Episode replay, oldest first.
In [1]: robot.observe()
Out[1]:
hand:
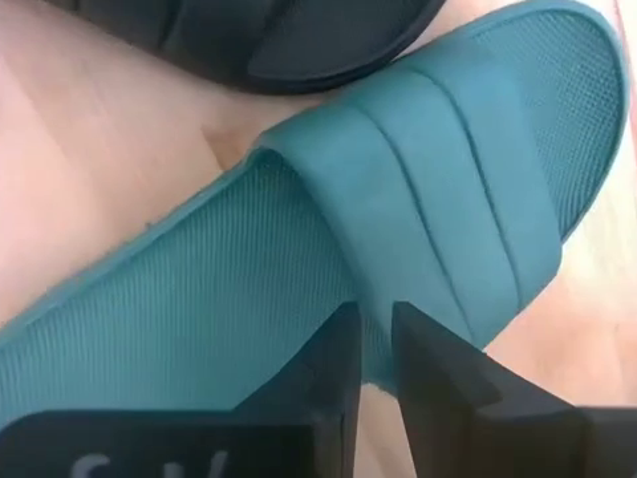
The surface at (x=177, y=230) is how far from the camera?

about 150 millimeters

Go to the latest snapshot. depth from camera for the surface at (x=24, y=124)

about 149 millimeters

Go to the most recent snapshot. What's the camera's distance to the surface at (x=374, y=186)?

about 122 millimeters

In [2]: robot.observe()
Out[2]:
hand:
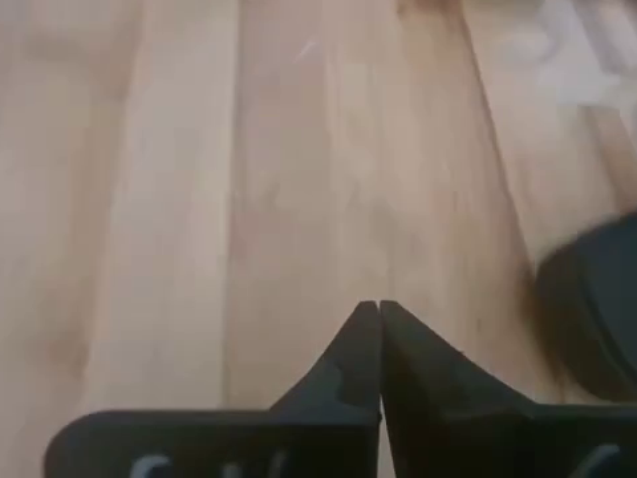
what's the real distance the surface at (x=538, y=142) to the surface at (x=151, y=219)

about 200 millimeters

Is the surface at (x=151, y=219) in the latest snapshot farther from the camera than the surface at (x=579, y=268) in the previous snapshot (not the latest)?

no

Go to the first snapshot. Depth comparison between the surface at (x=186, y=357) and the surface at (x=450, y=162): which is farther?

the surface at (x=186, y=357)

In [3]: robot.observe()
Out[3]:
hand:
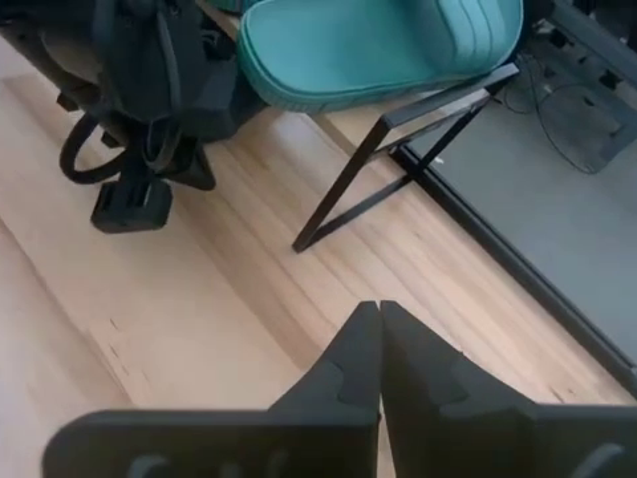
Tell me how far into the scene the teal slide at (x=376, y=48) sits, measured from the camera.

about 316 millimeters

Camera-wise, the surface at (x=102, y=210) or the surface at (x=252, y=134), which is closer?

the surface at (x=102, y=210)

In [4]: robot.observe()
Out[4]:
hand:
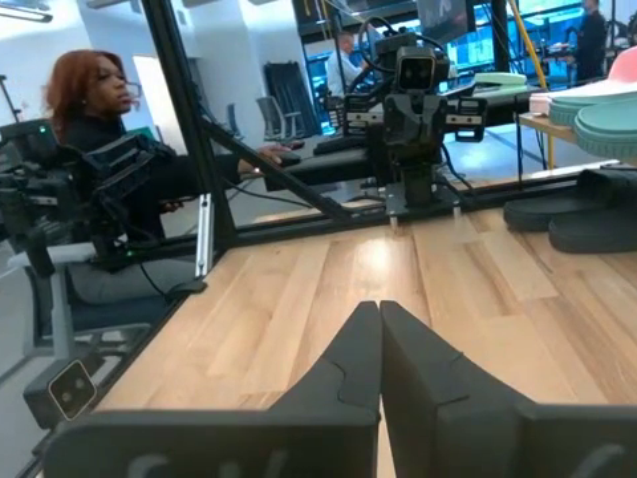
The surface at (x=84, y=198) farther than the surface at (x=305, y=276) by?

about 202 millimeters

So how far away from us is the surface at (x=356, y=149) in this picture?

about 1148 millimeters

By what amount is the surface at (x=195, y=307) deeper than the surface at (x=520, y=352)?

about 239 millimeters

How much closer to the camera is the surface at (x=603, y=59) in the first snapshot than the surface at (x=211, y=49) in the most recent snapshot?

4179 millimeters

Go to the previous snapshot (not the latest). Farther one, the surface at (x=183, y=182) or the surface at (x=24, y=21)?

the surface at (x=183, y=182)

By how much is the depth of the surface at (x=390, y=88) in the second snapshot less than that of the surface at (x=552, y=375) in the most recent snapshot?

103 millimeters

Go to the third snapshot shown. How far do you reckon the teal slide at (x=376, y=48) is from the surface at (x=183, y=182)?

about 193 millimeters

